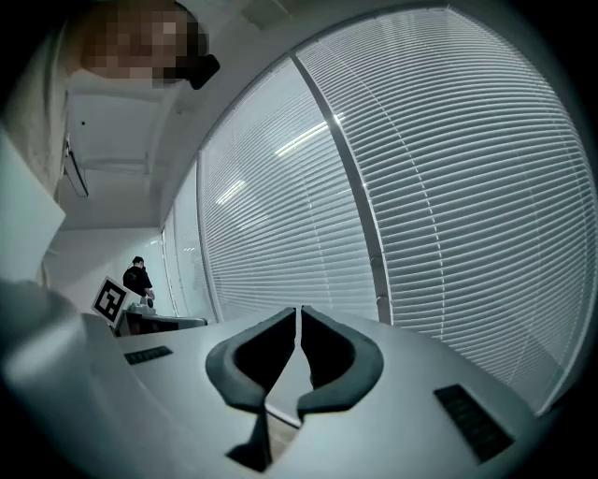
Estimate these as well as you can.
Prompt: For point 223,135 and point 257,202, which is farther from the camera?
Response: Point 223,135.

Prompt: Point 378,283 is less than 50 centimetres from camera, true? (yes/no)
Response: Yes.

Prompt: What's the depth to point 192,281? Report lengths in centimeters.
Response: 124.5 centimetres.

Prompt: hey which is further back, point 228,270 or point 314,203
Response: Point 228,270.

Prompt: Point 378,283 from point 223,135, distance? Report lengths in centimeters.
Response: 132.9 centimetres.

Prompt: What is the depth value of point 227,123? Report lengths in centimeters.
Response: 85.4 centimetres.

